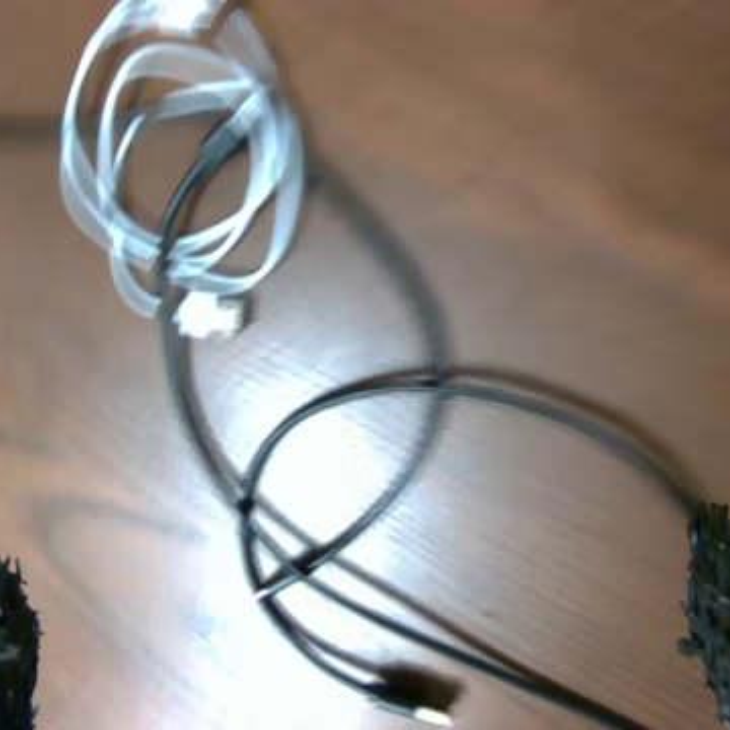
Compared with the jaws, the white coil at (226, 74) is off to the left.
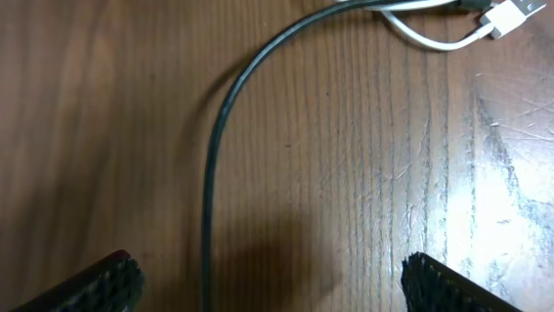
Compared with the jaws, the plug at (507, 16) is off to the right.
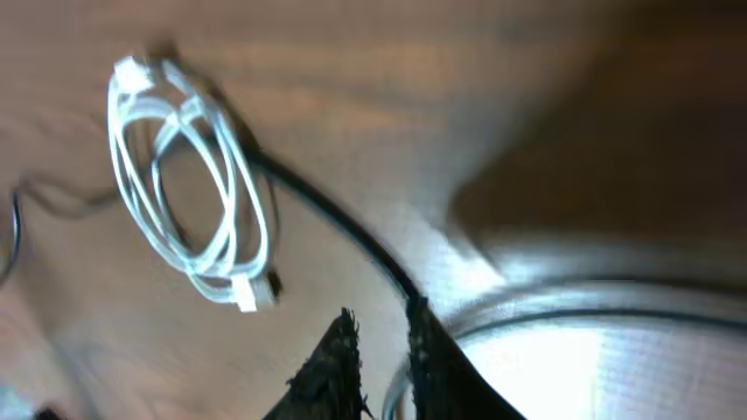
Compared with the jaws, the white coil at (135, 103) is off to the left.
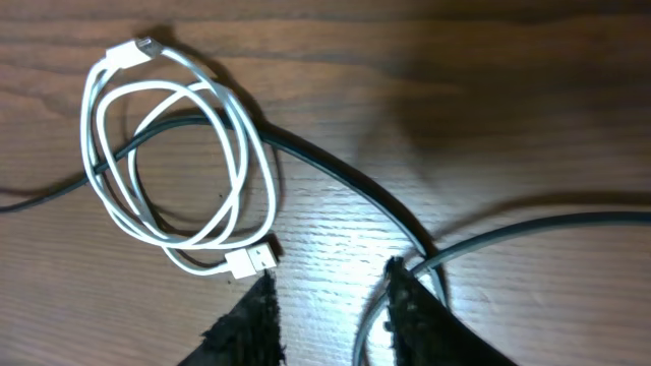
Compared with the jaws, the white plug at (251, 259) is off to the left.
